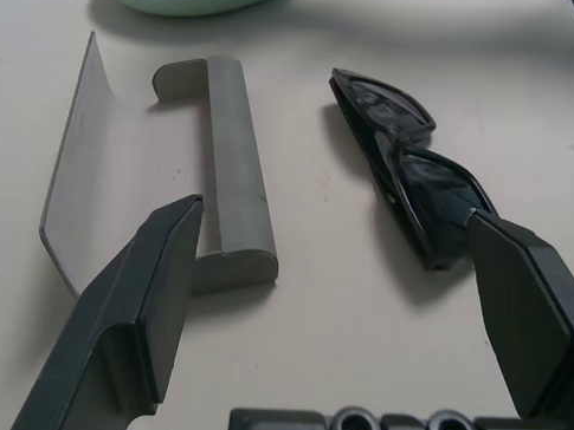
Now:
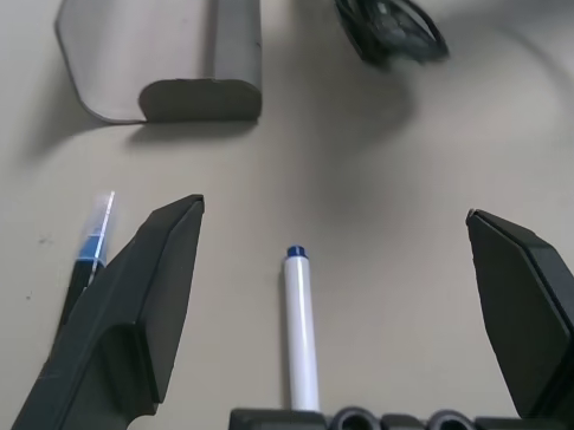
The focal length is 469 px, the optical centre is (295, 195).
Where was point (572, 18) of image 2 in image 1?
out of view
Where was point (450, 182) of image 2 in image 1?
hidden
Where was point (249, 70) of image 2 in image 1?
[258, 234]
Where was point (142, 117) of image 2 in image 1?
hidden
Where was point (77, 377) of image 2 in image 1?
on the gripper
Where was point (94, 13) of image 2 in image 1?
[81, 190]
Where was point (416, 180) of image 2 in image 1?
[465, 333]
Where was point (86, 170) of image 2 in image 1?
hidden
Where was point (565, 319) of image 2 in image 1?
on the gripper
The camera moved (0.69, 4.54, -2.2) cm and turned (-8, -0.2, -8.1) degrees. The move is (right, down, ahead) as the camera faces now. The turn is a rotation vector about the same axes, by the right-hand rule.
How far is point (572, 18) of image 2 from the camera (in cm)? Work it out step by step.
Match in image 1: out of view, so can't triangulate
Estimated depth: about 29.7 cm
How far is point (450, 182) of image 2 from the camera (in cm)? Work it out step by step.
Match in image 1: hidden, so can't triangulate
Estimated depth: about 21.6 cm
